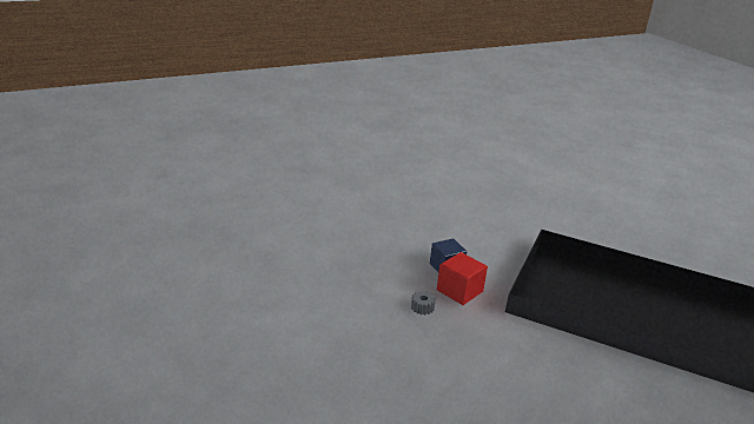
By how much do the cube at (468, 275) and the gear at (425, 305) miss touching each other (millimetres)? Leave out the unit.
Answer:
21
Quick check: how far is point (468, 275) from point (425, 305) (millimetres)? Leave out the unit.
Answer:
54
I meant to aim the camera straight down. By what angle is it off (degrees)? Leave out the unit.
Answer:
60
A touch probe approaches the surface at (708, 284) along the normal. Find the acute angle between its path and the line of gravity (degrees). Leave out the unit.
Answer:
90
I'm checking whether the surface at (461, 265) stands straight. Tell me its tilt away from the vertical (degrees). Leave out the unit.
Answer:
89
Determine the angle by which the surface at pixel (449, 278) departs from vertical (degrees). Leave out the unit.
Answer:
0
